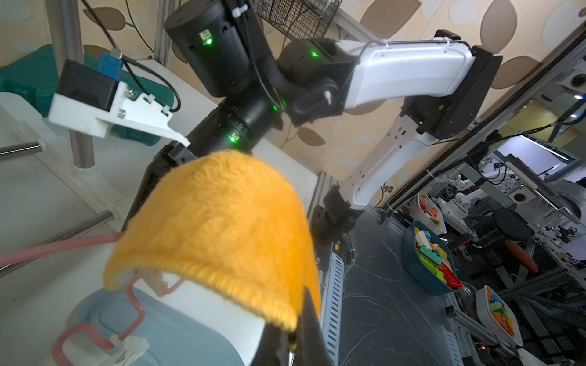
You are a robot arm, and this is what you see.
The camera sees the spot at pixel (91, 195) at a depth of 32.0cm.
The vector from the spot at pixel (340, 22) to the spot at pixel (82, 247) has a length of 71.1cm.
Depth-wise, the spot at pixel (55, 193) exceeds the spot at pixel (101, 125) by 13.9cm.
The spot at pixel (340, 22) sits 55.8cm from the camera.
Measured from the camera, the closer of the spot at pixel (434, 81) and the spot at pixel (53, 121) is the spot at pixel (53, 121).
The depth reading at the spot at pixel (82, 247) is 29.1cm.
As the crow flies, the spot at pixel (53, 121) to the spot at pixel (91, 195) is 21.3cm.
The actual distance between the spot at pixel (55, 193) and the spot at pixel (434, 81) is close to 57.9cm.
